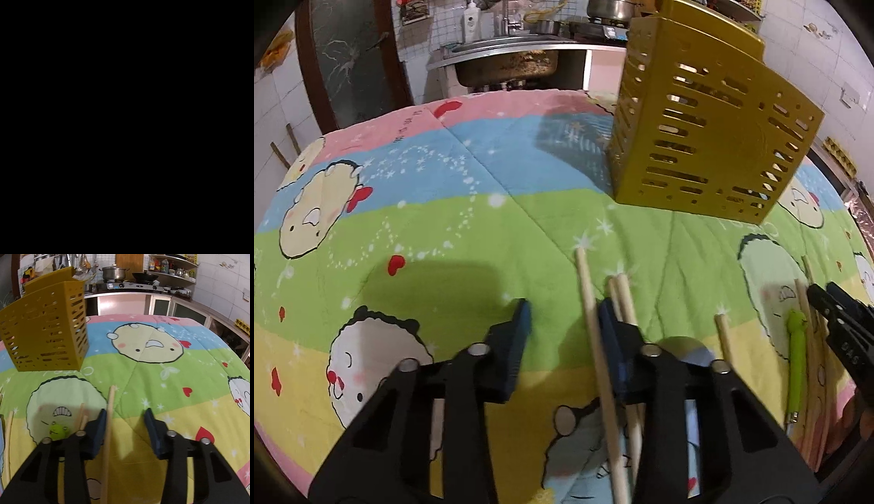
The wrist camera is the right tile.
Guess how far the cartoon quilt at x=471, y=217 is from the lens. [cm] Roughly is fine. Number only. 15
Compare the spot at pixel x=743, y=336 with the spot at pixel x=745, y=195: which one is closer to the camera? spot at pixel x=743, y=336
From the camera, how far is the spot at pixel x=421, y=100, in cm? Roughly is fine. Number only. 102
Less than 7 cm between the lens and the spot at pixel x=491, y=205? Answer yes or no. no
What's the z-distance of the spot at pixel x=429, y=142 from the camera, in cm? Roughly is fine. Number only. 20
